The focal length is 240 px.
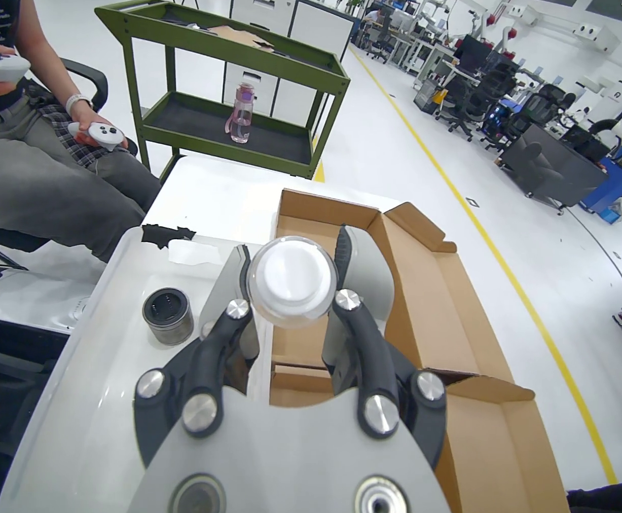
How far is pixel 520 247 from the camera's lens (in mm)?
2018

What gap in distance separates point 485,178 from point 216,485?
138.45 inches

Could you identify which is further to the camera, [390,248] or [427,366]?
[390,248]

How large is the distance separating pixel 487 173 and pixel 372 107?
1.66 metres

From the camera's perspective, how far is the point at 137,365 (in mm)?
297

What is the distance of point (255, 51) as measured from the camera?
0.64 metres

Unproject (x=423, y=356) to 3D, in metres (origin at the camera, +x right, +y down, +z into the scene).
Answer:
(0.157, 0.140, 0.343)

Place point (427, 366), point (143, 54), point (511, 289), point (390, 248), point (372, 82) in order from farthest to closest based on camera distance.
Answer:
point (372, 82)
point (143, 54)
point (511, 289)
point (390, 248)
point (427, 366)

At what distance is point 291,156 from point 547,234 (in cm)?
284.4

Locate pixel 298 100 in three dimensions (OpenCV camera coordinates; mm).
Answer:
(-102, -1172, 1758)

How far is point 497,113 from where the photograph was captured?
350.9 centimetres

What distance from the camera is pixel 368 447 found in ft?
0.18

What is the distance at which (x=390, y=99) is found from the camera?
140.09 inches

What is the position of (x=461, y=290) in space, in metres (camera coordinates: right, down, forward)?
(0.339, 0.077, 0.550)

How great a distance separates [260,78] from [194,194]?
5.295ft

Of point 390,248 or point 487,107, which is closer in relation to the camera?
point 390,248

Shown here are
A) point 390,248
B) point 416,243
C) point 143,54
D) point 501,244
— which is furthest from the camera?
point 143,54

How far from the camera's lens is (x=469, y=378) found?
0.31 meters

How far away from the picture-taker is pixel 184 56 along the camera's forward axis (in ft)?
8.18

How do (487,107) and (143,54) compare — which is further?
(487,107)

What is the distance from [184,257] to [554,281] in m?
2.63

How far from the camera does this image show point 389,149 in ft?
7.86

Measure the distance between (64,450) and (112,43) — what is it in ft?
11.92
